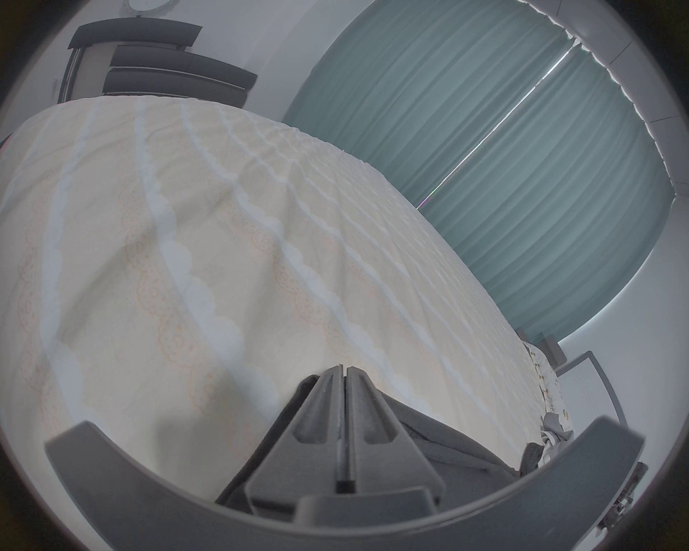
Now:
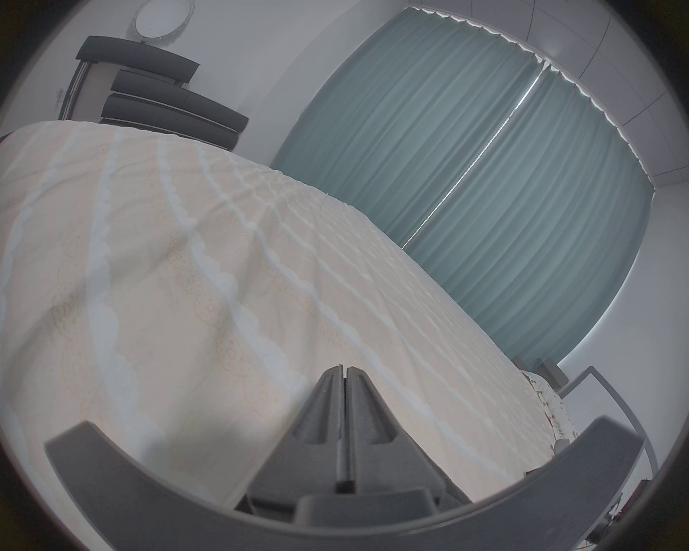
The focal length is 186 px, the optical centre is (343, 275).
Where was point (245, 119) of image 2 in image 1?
[254, 76]
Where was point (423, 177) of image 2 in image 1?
[443, 136]
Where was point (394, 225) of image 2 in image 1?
[410, 184]
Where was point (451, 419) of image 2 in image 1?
[452, 356]
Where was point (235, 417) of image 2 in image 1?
[291, 321]
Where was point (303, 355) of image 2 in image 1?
[336, 282]
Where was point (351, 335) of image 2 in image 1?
[372, 274]
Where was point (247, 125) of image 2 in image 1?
[256, 82]
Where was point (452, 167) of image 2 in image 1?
[473, 129]
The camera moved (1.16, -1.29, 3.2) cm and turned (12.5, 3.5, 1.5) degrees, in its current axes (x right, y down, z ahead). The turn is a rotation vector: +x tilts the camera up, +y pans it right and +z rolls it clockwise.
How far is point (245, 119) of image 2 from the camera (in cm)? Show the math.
In image 1: (254, 76)
Lens distortion: too large to triangulate
Depth by eye ≈ 125.8 cm
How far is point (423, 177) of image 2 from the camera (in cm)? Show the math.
In image 1: (443, 136)
Lens distortion: too large to triangulate
Depth by eye ≈ 122.3 cm
